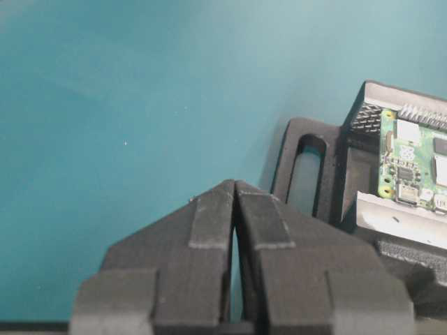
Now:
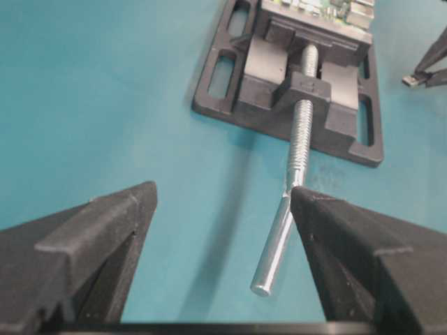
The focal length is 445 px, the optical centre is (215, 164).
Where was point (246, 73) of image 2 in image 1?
out of view
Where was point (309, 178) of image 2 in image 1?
out of view
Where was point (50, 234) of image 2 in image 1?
on the gripper
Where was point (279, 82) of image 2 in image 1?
out of view
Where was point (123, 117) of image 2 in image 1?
out of view
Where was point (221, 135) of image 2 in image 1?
out of view
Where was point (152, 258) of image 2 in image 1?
out of view
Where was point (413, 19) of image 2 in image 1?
out of view
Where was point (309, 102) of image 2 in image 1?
out of view
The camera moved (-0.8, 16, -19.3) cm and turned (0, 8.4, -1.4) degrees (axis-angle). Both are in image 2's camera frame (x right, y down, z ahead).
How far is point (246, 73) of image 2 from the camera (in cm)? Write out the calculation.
Same point in image 1: out of view, so can't triangulate
Depth by eye ≈ 36.0 cm
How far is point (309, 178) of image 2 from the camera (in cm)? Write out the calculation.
Same point in image 1: out of view, so can't triangulate
Depth by eye ≈ 34.6 cm
